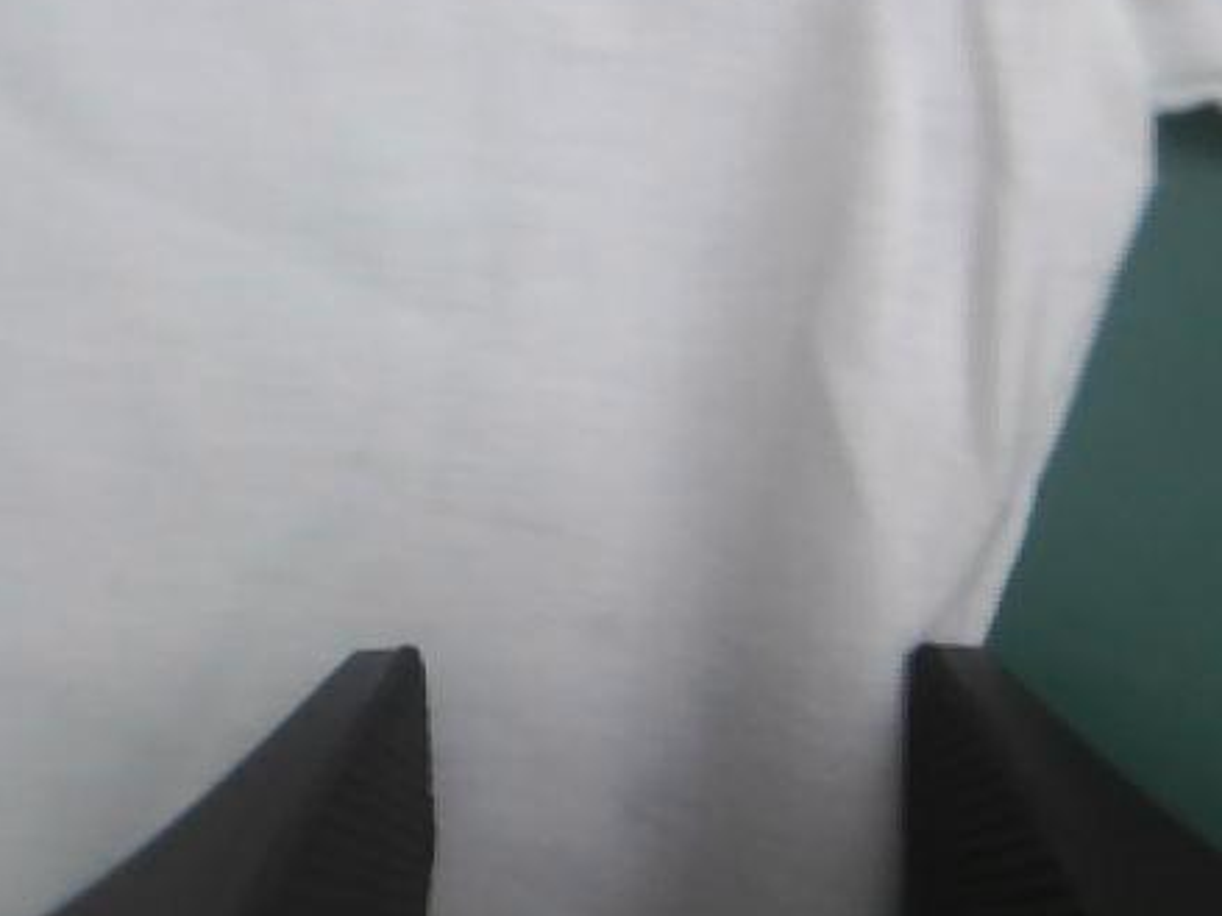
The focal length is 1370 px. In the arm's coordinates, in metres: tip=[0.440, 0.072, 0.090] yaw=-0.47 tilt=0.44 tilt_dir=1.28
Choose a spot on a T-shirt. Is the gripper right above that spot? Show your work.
T-shirt: at (455, 204)
Going straight down, the gripper lands at: (661, 737)
Error right in the picture ≈ -0.021 m
Error up in the picture ≈ 0.050 m
Picture right, in the arm's axes = (cos(yaw), sin(yaw)) = (cos(-0.47), sin(-0.47)) = (0.892, -0.453)
Picture up, in the arm's axes = (-sin(yaw), cos(yaw)) = (0.453, 0.892)
Move = error right × picture right + error up × picture up = -0.021 × (0.892, -0.453) + 0.050 × (0.453, 0.892) = (0.004, 0.054) m
Target = tip + move = (0.440, 0.072) + (0.004, 0.054) = (0.444, 0.126) m
Length of the move = √(0.004² + 0.054²) = 0.054 m
Lined up (within 0.02 m)? 0.054 ≥ 0.02, so no
